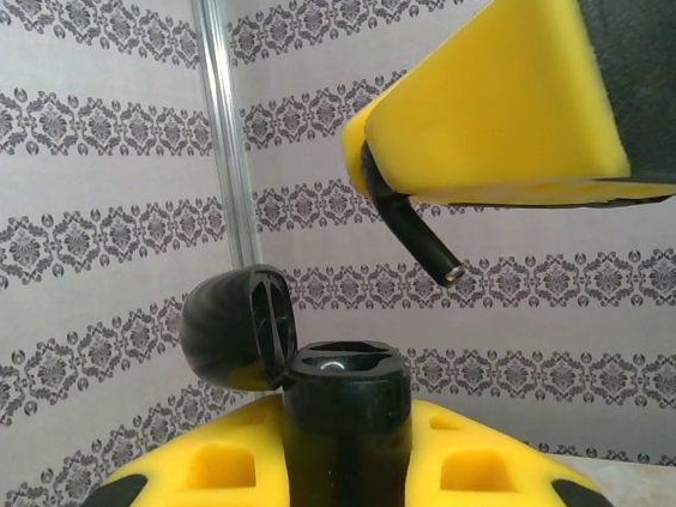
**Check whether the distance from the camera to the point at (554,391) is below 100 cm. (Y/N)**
Y

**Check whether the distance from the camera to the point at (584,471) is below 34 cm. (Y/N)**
N

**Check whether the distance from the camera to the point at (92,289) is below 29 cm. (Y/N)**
N

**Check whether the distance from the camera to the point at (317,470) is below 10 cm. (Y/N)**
Y

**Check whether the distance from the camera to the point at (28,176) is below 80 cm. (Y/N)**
Y

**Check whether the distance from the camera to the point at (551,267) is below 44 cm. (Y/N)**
N

